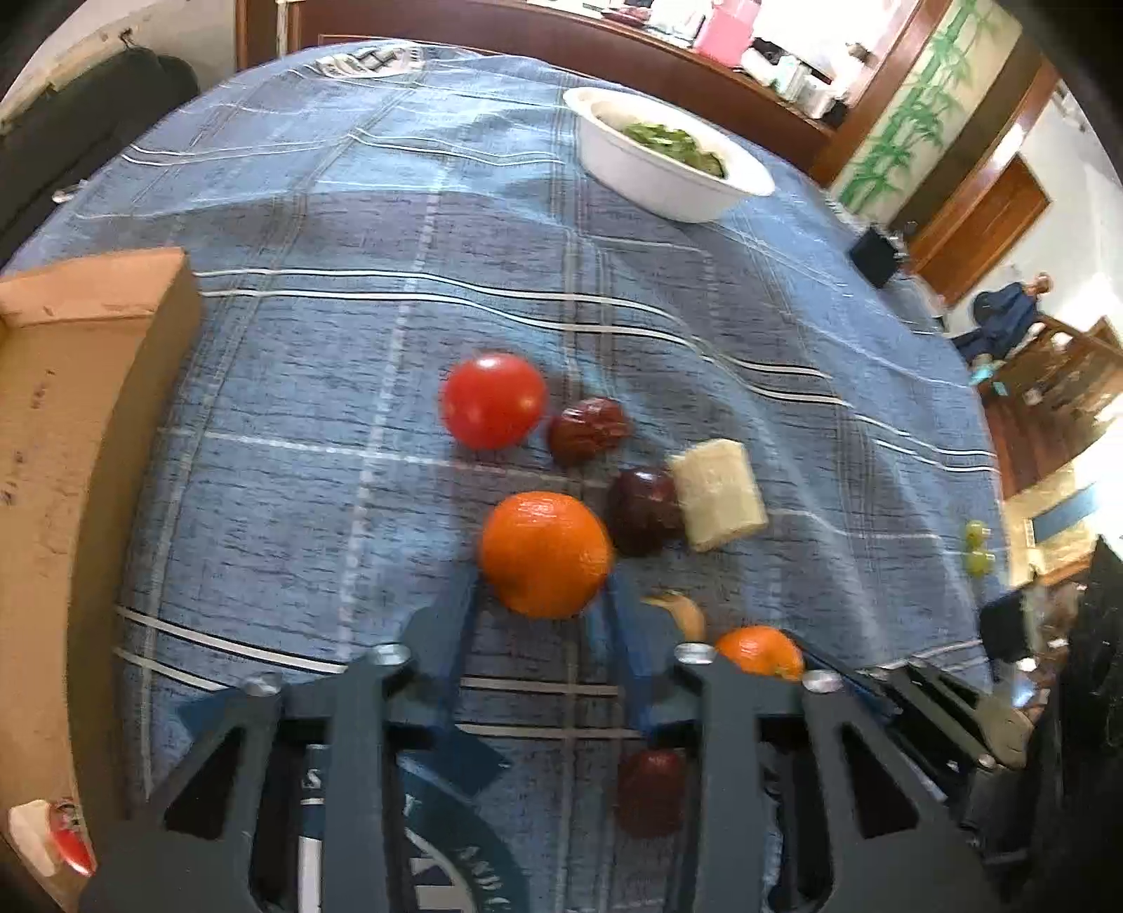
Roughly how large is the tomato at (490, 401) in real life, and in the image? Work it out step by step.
True size ~ 3.4 cm
Opposite edges: (440, 401), (546, 401)
Apparent size = 546 - 440 = 106 px
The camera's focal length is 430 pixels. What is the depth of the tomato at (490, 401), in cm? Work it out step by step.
Depth = focal length * true size / apparent size = 430 * 3.4 / 106 = 13.8 cm
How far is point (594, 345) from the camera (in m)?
0.176
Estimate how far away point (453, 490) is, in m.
0.139
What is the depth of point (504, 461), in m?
0.148
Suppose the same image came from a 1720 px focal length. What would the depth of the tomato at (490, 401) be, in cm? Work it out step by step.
Depth = focal length * true size / apparent size = 1720 * 3.4 / 106 = 55.2 cm
